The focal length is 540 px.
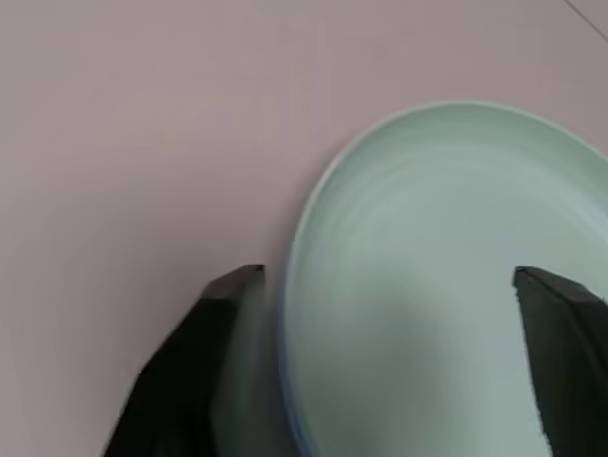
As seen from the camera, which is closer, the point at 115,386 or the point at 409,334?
the point at 115,386

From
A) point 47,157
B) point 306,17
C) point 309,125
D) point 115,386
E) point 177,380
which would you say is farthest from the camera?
point 306,17

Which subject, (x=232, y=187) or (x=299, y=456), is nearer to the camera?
(x=299, y=456)

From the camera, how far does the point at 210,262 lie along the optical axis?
19.7 cm

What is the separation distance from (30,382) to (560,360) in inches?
5.83

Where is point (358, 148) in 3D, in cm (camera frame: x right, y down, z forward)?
(2.1, -3.0, 20.4)

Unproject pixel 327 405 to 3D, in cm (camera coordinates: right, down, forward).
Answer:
(0.8, 5.8, 17.6)

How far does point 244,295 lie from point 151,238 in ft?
0.311

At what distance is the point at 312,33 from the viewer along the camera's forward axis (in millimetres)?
258

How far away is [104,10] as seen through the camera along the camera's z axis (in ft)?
0.744

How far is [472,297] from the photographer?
0.215m

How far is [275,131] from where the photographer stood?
0.228 m

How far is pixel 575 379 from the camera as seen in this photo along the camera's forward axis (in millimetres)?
93

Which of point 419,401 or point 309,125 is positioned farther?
point 309,125

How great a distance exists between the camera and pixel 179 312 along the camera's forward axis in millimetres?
187

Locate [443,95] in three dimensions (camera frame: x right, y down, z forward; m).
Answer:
(0.071, -0.068, 0.267)

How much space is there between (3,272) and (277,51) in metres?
0.145

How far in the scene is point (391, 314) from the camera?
0.200m

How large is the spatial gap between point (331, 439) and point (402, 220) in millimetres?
90

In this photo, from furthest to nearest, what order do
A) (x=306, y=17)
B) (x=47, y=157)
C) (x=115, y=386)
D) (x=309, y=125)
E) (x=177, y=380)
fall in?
(x=306, y=17)
(x=309, y=125)
(x=47, y=157)
(x=115, y=386)
(x=177, y=380)

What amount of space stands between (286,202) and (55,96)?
0.095 m

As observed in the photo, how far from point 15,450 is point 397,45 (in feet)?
0.769

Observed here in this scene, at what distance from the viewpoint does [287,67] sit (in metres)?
0.244
